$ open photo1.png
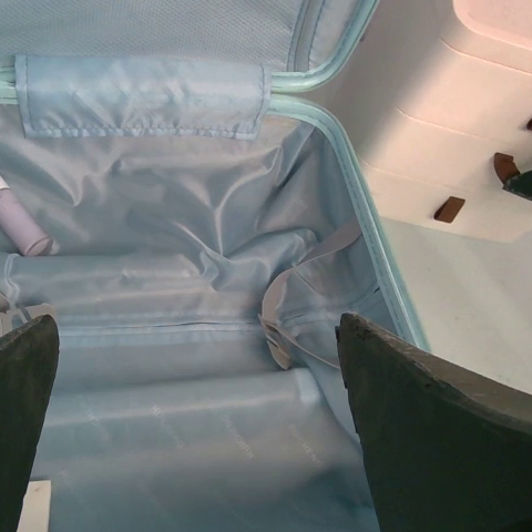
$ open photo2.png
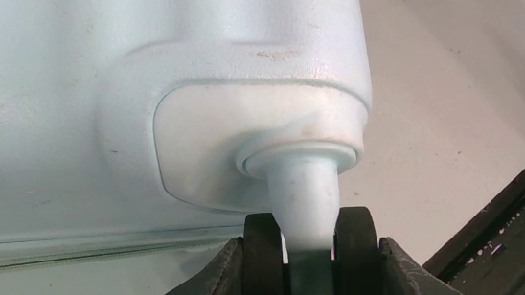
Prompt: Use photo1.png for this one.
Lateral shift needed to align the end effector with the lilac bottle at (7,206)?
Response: Left: 190 mm.

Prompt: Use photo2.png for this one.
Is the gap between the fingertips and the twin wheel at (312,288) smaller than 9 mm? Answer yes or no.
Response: No.

